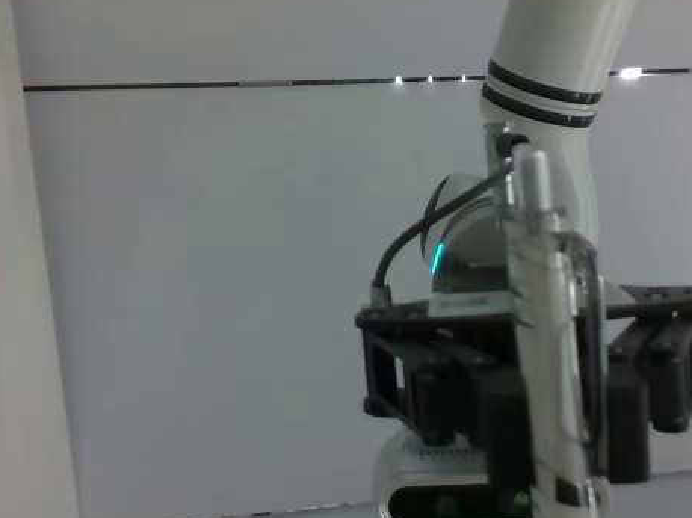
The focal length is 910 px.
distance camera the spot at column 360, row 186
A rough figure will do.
roughly 83 cm

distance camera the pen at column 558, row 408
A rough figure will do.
roughly 27 cm

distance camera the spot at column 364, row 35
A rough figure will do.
roughly 80 cm

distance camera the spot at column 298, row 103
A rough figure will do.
roughly 81 cm

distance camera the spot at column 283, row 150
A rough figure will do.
roughly 82 cm

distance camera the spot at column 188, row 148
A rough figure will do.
roughly 81 cm

